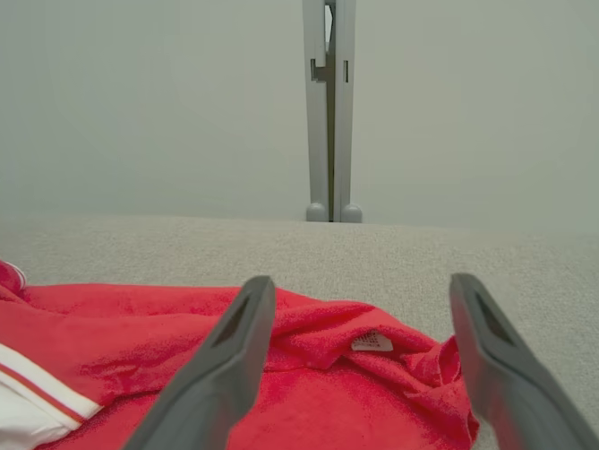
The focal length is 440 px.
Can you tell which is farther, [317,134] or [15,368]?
[317,134]

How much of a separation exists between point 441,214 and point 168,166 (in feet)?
1.755

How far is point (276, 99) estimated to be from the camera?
2.660 ft

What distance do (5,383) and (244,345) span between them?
23.2cm

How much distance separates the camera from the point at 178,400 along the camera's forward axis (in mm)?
74

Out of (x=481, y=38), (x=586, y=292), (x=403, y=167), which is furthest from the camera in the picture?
(x=403, y=167)

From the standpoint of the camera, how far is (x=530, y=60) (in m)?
0.702

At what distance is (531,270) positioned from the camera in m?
0.384

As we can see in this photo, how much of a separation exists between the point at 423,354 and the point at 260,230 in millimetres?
254

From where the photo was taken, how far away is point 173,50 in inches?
31.75

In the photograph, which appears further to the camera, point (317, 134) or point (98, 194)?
point (98, 194)

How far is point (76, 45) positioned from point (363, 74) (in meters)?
0.505

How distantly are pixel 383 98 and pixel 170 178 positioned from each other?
17.25 inches

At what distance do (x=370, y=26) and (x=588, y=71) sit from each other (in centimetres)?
36.3

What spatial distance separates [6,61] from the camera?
86.3cm

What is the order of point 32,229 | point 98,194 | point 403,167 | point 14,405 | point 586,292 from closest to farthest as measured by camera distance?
point 14,405 → point 586,292 → point 32,229 → point 403,167 → point 98,194

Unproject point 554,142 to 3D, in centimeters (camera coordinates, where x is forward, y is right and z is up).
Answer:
(74.1, 44.6, 14.5)

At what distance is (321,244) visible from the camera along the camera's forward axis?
0.439 meters

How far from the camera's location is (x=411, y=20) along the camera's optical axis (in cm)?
71.5

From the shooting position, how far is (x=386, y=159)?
2.671 ft

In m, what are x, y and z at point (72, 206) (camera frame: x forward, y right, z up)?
(0.967, -0.465, 0.036)

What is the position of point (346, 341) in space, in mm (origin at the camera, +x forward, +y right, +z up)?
(267, 29, -72)

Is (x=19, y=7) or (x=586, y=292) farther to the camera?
(x=19, y=7)
